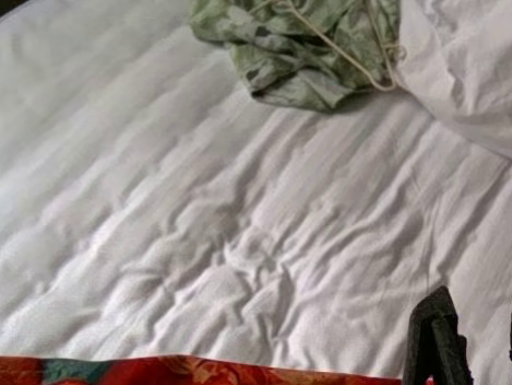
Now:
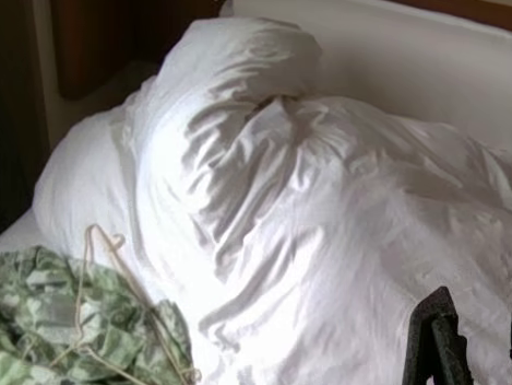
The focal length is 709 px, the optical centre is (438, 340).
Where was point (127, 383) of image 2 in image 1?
[324, 48]
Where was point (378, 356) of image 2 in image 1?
out of view
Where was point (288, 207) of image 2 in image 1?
out of view
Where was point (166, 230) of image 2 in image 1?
out of view
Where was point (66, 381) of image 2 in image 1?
[262, 28]
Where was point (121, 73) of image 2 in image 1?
out of view
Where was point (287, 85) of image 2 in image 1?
out of view
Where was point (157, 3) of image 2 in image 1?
out of view
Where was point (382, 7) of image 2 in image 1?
out of view
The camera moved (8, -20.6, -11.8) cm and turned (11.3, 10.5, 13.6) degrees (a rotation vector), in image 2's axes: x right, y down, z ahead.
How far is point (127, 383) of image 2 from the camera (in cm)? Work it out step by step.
Same point in image 1: (324, 48)
Lens distortion: small
Without the rotation = (324, 48) rotated by (-11.3, -10.5, -13.6) degrees = (146, 239)
Disparity in y = 239 − 383 = -144 px
Pixels from centre = 239 − 340 = -101 px
Depth = (focal length × move down − pixels from centre × move ahead) / disparity = (709 × (-20.6) − (-101) × (-11.8)) / (-144) = (-14605.4 − 1191.8) / (-144) = -15797.2 / (-144) = 109.7 cm
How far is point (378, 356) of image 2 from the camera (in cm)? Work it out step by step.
Same point in image 1: out of view, so can't triangulate
Depth by eye ≈ 105.4 cm
